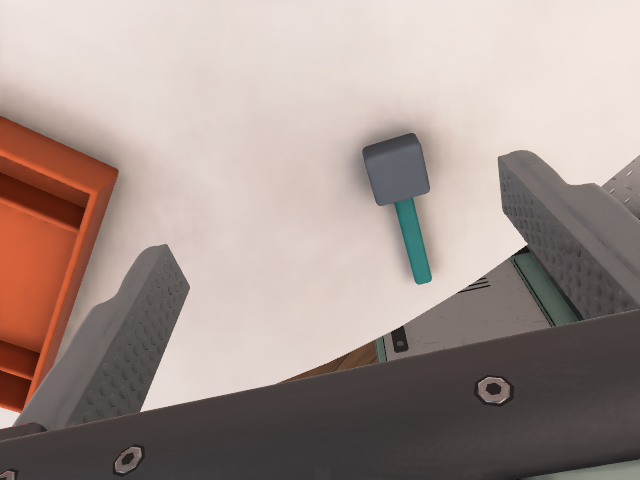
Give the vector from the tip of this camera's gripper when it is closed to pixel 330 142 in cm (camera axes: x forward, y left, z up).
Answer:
(2.9, 0.0, 3.5)

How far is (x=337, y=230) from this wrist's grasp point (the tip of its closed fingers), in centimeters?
5.1

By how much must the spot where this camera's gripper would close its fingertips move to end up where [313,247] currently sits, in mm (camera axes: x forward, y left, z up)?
(56, 7, -8)

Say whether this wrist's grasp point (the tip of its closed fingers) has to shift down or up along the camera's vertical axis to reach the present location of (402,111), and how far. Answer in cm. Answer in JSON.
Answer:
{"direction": "up", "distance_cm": 4.5}

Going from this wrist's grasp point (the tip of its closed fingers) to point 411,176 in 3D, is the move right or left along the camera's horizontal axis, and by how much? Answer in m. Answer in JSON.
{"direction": "right", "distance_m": 0.031}

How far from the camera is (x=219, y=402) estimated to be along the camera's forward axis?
0.068m

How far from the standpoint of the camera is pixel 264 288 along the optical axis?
22.1 centimetres

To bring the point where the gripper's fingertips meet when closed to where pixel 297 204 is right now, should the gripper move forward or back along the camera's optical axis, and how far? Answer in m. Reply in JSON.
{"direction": "forward", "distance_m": 0.044}

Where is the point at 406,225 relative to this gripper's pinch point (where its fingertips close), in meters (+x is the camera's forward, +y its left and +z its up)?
(0.040, -0.033, 0.002)

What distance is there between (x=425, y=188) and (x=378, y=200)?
0.74 inches

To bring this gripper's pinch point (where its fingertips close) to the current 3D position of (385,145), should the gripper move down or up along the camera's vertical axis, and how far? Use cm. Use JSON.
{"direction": "up", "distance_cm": 3.2}

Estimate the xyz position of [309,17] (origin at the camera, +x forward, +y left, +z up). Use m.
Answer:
(0.157, 0.004, 0.077)

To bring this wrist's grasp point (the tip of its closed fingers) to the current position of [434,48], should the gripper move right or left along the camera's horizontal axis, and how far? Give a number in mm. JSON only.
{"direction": "right", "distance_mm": 37}

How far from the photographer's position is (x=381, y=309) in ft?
0.749

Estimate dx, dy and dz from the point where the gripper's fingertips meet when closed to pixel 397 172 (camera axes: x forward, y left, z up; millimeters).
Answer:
(21, -26, 21)

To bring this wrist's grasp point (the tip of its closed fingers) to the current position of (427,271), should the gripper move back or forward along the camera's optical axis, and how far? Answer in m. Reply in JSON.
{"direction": "forward", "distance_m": 0.053}

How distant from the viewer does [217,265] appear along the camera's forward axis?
8.42 inches

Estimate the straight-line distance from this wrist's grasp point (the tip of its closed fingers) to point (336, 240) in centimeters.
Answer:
5.4

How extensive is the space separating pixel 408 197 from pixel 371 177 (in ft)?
0.057

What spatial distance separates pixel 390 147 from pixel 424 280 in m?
0.068
